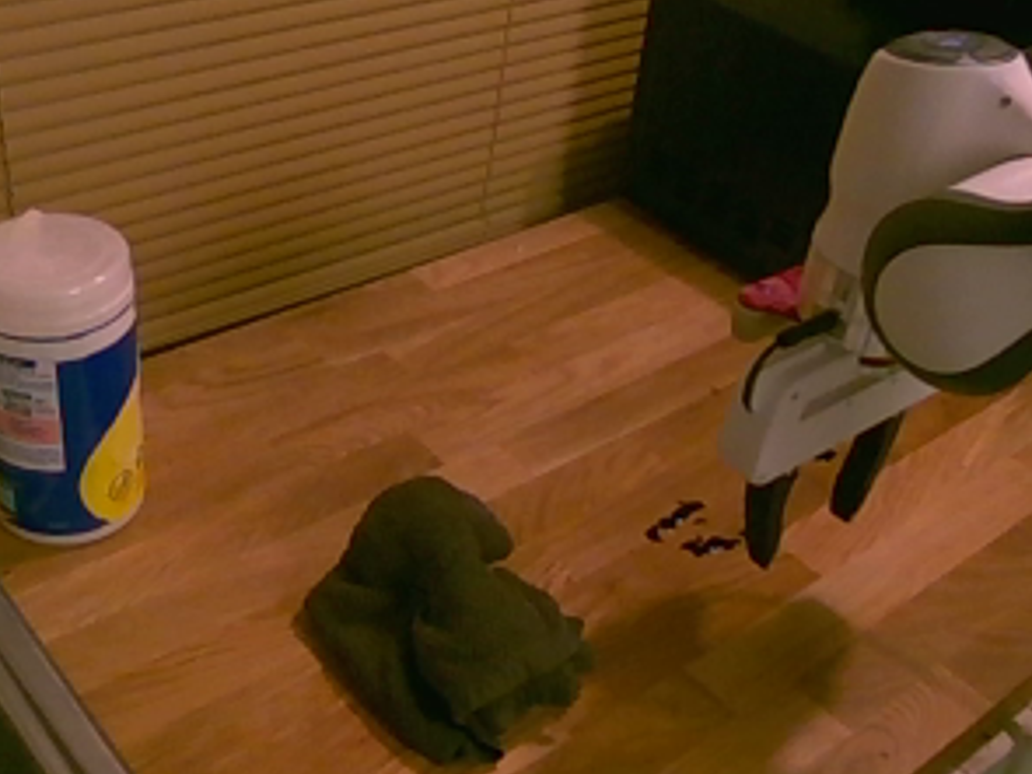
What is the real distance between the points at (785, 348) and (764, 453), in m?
0.06
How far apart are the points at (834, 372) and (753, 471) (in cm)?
7.3
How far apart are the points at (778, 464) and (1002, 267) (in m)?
0.22
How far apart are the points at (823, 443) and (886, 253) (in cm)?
20.0
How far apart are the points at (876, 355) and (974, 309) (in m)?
0.16
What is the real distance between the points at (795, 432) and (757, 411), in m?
0.03
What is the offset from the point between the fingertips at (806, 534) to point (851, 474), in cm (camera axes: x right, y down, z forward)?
3.2, -3.9, 0.5
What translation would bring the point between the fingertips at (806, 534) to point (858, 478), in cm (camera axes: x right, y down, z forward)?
3.5, -3.7, 0.1
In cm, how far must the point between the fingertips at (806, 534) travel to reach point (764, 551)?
5.2
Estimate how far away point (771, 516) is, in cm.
87.2
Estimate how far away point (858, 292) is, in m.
0.78
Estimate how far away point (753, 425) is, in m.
0.80
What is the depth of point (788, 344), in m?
0.78
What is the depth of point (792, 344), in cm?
78.4
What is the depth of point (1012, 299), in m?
0.63
